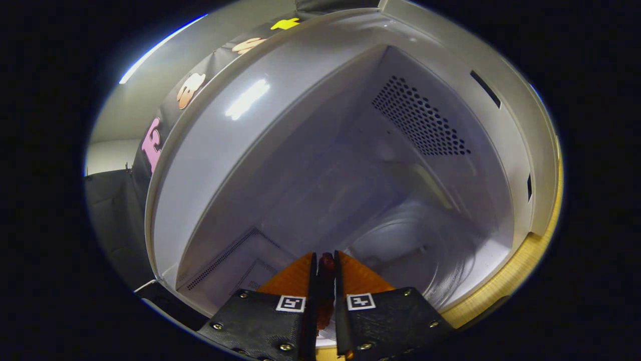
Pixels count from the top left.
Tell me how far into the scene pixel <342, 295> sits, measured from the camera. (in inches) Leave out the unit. 2.7
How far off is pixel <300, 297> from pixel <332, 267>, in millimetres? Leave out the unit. 48
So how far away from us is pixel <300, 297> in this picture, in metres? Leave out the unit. 0.063
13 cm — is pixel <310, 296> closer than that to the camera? yes
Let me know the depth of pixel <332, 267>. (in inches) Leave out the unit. 4.2
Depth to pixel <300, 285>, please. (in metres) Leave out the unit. 0.082
